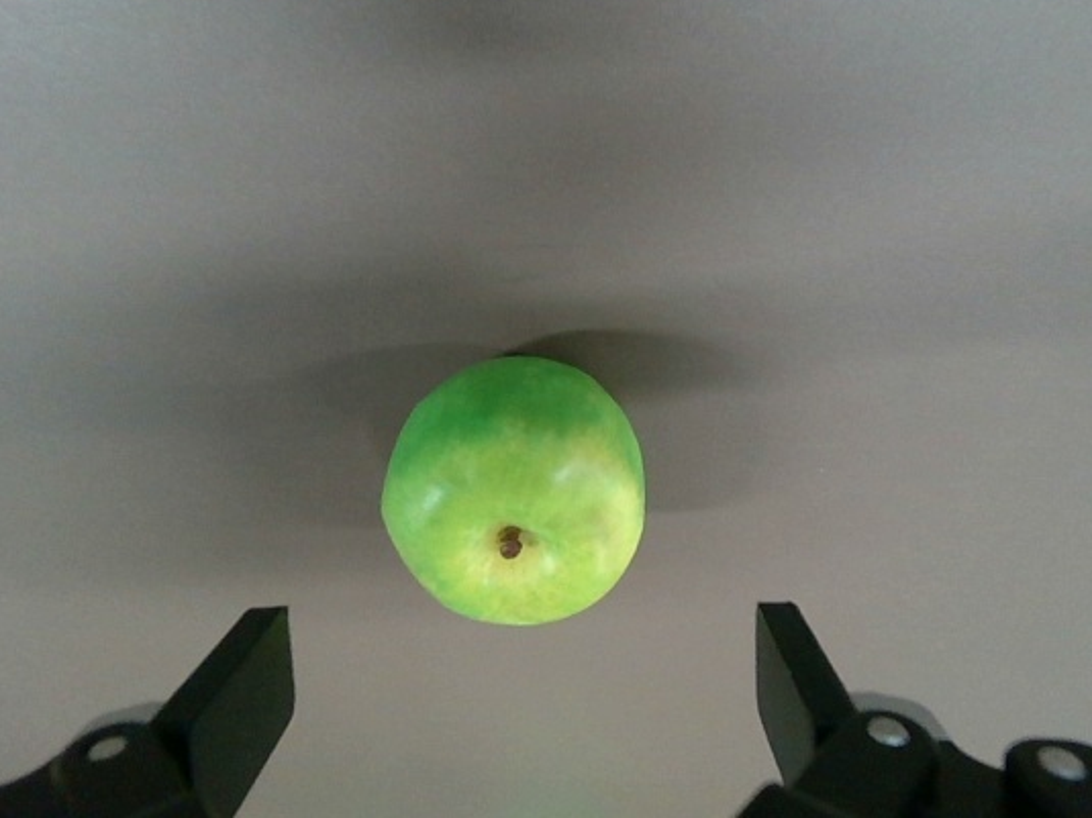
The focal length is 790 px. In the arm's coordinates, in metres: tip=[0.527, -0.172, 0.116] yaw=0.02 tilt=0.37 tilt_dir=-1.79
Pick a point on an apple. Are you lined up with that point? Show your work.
Apple: pixel (513, 490)
Going straight down, the gripper lands at: (560, 416)
Gap right in the image ≈ -0.012 m
Gap up in the image ≈ -0.015 m
Image right, in the arm's axes = (cos(yaw), sin(yaw)) = (cos(0.02), sin(0.02)) = (1.000, 0.020)
Image up, in the arm's axes = (-sin(yaw), cos(yaw)) = (-0.020, 1.000)
Move = gap right · image right + gap up · image up = -0.012 · (1.000, 0.020) + (-0.015) · (-0.020, 1.000) = (-0.012, -0.015) m
Target = tip + move = (0.527, -0.172) + (-0.012, -0.015) = (0.515, -0.187) m
Distance to move = √((-0.012)² + (-0.015)²) = 0.019 m
Lined up (within 0.02 m)? 0.019 < 0.02, so yes
